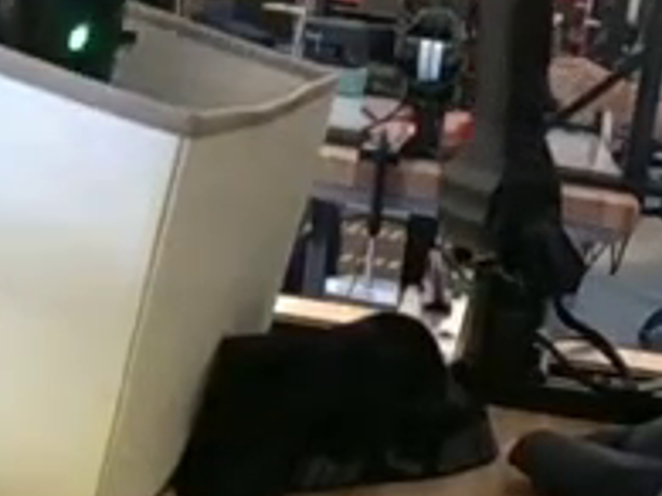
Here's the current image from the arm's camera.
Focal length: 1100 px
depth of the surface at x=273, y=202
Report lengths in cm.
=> 64.1 cm
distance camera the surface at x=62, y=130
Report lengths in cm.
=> 45.5 cm
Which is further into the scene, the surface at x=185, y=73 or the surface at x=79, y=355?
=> The surface at x=185, y=73
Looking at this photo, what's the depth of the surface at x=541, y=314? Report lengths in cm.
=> 74.5 cm
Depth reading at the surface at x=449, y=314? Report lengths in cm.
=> 88.6 cm
